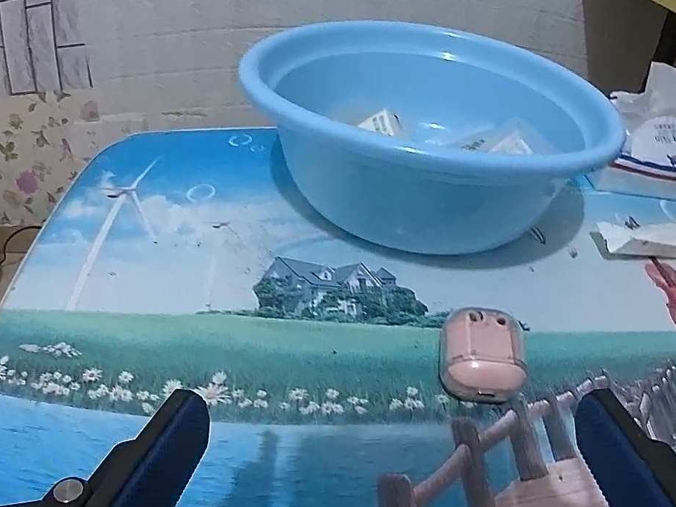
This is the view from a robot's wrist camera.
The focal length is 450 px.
Cutting the print down the middle and keeping only the left piece, would you still have most of the tissue pack?
Answer: No
Imagine arms parked at each side of the frame. Which arm, left or right, would need to stretch more to reach the tissue pack?
Answer: Left
